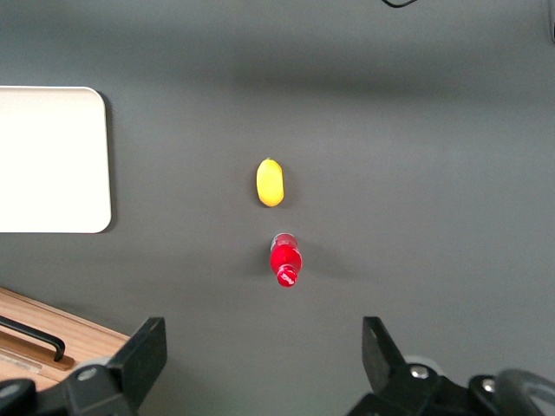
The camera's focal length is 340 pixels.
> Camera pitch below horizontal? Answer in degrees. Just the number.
84
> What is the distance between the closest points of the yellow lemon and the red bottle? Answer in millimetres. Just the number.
52
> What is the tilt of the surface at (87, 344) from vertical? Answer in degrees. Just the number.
5
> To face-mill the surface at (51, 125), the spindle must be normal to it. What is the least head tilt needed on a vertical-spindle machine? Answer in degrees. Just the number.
1
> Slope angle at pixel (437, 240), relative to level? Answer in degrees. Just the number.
0
